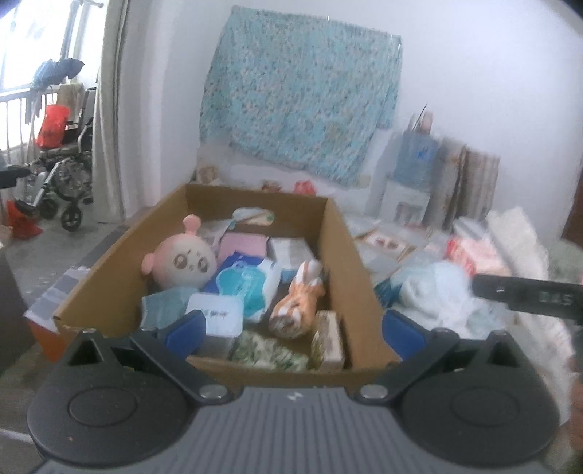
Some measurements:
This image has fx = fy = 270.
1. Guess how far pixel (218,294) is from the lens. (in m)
That's 0.333 metres.
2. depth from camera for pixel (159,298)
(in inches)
Pixel (159,298) sits about 12.0 inches away.
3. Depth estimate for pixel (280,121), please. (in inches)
Estimated at 70.8 inches.
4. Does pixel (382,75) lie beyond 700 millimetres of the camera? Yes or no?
yes
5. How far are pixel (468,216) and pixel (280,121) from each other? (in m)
It's about 1.569 metres.
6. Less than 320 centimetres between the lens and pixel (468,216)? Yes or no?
yes
